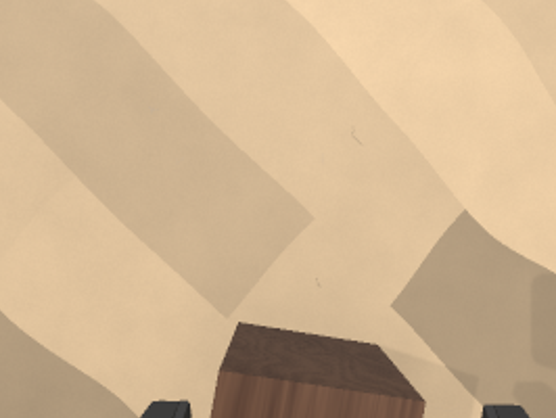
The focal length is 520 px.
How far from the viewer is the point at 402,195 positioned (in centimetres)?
17.6

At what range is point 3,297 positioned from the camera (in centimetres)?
17.6

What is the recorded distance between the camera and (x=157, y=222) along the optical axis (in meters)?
0.176

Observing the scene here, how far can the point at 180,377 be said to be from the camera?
0.174 meters

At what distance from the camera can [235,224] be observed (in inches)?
6.94

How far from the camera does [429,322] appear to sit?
175 mm

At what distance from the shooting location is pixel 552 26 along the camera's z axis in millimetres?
178

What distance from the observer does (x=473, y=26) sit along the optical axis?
7.03 inches
